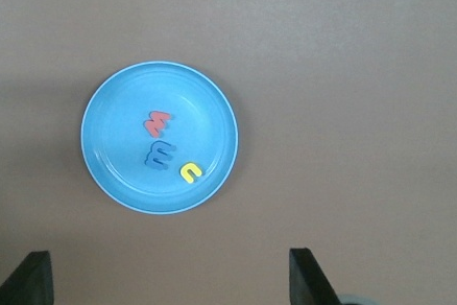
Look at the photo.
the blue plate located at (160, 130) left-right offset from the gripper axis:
35 mm to the left
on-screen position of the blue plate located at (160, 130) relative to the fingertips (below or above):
above
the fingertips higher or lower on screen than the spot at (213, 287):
higher
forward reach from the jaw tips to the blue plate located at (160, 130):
363 mm
